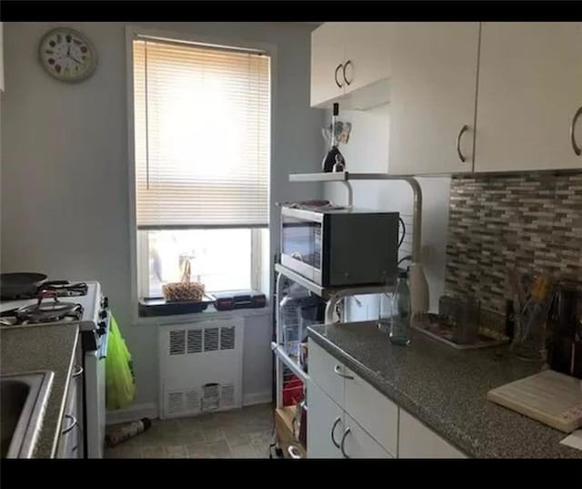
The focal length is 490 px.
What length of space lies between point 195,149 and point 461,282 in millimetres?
1721

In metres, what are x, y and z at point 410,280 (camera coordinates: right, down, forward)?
(0.46, 0.14, 1.86)

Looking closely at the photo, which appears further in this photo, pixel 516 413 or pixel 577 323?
pixel 577 323

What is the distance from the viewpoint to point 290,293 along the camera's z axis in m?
2.56

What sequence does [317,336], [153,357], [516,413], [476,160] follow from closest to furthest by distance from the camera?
1. [516,413]
2. [476,160]
3. [317,336]
4. [153,357]

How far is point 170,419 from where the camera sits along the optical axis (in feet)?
9.59

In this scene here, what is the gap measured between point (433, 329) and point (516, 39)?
968 millimetres

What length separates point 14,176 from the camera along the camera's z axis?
2.56 metres

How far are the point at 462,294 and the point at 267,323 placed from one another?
1516 millimetres

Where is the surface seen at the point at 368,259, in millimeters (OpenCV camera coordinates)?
(311, 62, 1956)

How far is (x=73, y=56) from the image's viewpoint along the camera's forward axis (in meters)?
2.59

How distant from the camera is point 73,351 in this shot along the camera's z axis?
1509 millimetres

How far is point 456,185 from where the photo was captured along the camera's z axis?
6.36 ft

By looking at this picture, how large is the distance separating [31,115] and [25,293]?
977 millimetres

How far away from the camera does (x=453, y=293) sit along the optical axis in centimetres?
196

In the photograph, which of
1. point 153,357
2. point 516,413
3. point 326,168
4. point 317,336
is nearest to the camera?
point 516,413

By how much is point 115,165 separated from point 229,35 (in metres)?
1.01

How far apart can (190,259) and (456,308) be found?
1790mm

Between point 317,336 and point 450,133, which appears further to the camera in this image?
point 317,336

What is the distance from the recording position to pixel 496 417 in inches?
44.1

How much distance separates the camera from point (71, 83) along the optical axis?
103 inches

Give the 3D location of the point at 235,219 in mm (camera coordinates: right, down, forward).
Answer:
(-347, -158, 3029)
